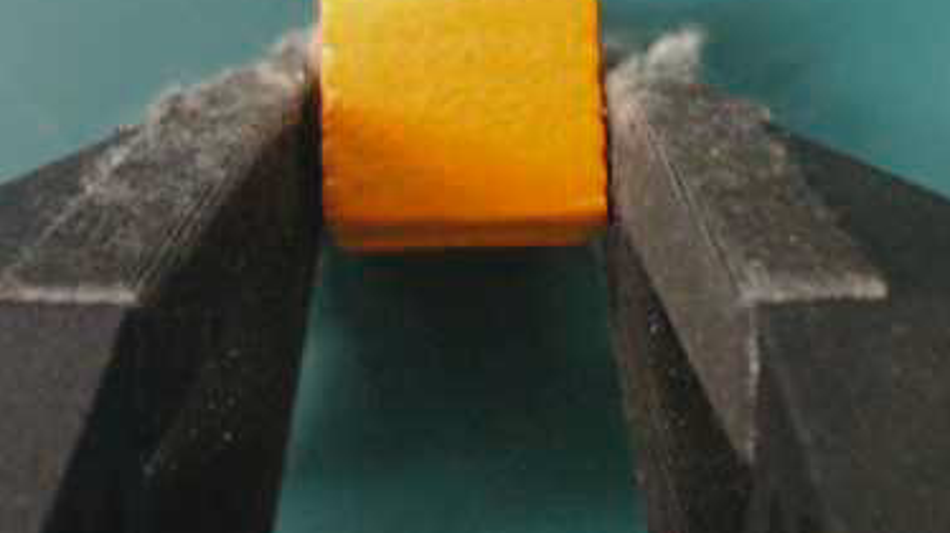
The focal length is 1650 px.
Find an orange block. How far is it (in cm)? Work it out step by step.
Pixel: (458, 92)
Endpoints: (320, 104), (602, 95)
Apparent span = √((602 - 320)² + (104 - 95)²) = 282 px
True span ≈ 2.6 cm
Distance = focal length · true span / apparent span = 1650 · 2.6 / 282 = 15.2 cm
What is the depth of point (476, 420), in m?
0.17
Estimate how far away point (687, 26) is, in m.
0.18
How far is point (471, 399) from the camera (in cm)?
16.6
